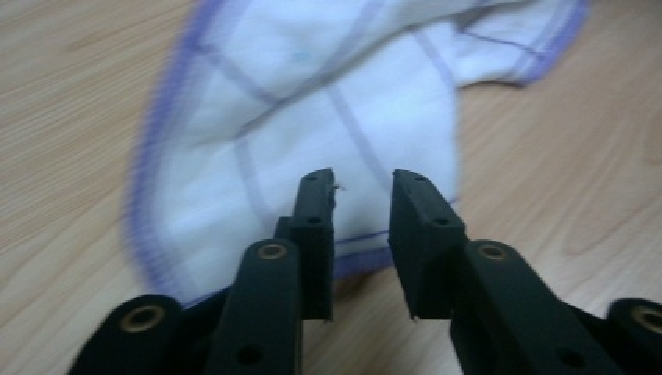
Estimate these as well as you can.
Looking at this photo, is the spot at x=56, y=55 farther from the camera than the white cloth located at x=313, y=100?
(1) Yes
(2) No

1

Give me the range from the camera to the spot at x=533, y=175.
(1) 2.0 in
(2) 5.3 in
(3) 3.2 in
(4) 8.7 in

2

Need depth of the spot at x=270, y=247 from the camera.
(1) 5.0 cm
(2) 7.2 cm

2

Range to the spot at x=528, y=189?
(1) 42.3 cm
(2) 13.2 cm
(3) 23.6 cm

2

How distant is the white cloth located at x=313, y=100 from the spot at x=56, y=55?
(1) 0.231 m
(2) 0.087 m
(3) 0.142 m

3

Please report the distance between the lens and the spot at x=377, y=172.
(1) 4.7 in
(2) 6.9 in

1

